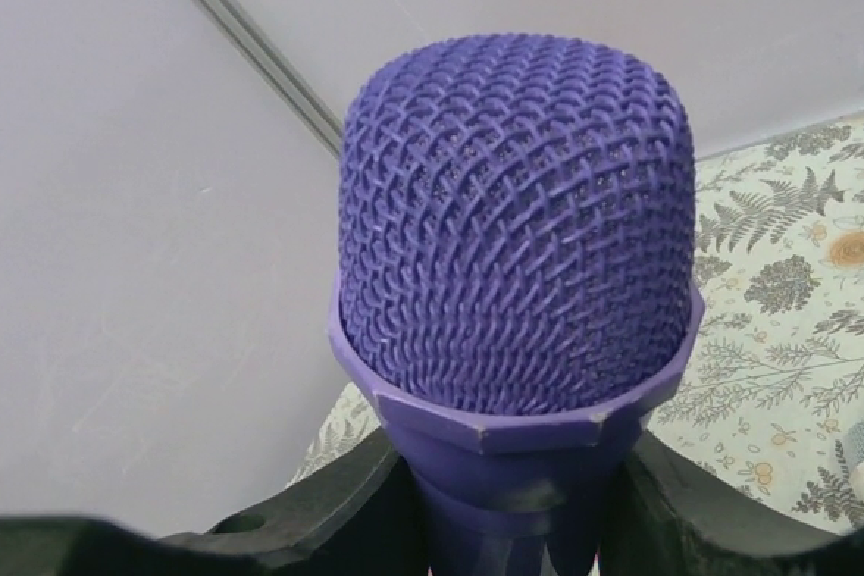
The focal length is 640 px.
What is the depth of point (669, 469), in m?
0.10
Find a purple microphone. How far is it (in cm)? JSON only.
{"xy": [516, 319], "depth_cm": 6.8}
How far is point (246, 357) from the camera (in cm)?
77.5
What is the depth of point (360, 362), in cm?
7.6
